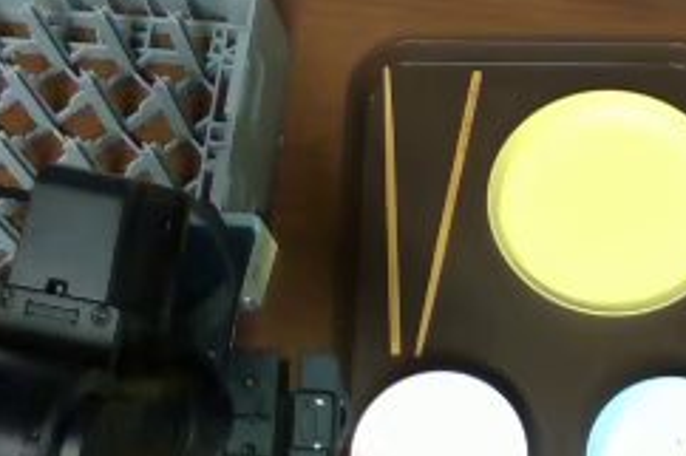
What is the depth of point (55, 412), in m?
0.416
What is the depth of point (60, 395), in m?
0.421
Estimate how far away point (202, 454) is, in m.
0.573
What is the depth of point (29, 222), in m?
0.474
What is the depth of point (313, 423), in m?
0.598
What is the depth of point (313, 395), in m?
0.605
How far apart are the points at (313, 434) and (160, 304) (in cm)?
11.9
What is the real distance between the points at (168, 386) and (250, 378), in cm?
5.4
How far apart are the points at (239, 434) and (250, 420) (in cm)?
0.8
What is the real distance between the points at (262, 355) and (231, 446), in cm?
4.4
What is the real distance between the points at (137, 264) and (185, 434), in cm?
8.8
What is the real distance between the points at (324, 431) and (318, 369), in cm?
3.0
